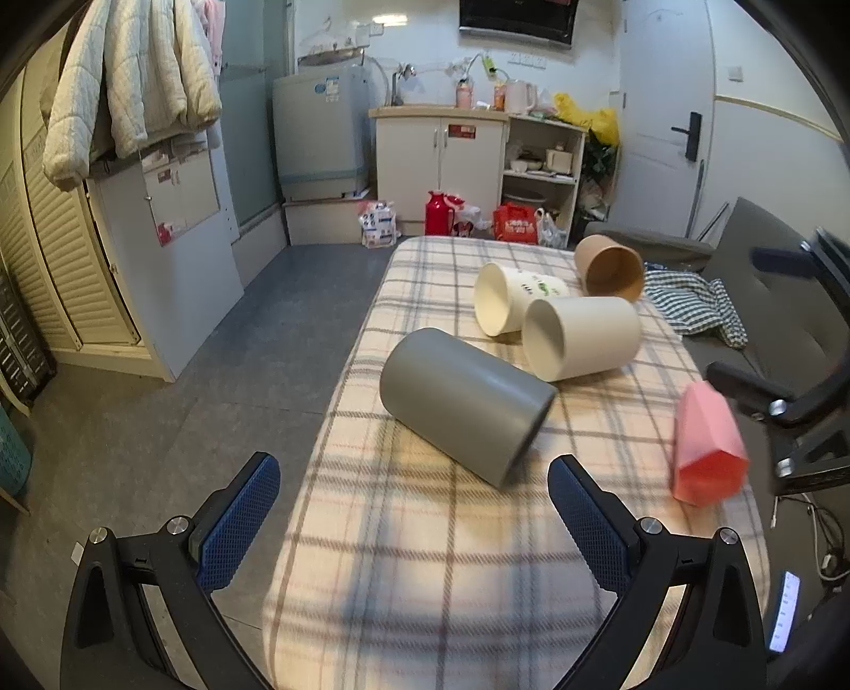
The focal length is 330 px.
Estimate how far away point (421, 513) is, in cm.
18.9
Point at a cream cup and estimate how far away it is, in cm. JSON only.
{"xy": [582, 337], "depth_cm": 23.2}
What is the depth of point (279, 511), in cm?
66.9
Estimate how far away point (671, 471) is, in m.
0.195
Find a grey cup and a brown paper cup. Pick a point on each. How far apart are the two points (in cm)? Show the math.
Grey cup: at (465, 406), depth ≈ 18.0 cm
Brown paper cup: at (611, 268), depth ≈ 38.4 cm
Offset across the image ≈ 29.4 cm
Depth offset = 38.4 - 18.0 = 20.4 cm
Straight-line distance = sqrt(offset across the image^2 + depth offset^2) = sqrt(29.4^2 + 20.4^2) = 35.8 cm
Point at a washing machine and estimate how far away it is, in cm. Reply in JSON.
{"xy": [319, 138], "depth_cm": 141.7}
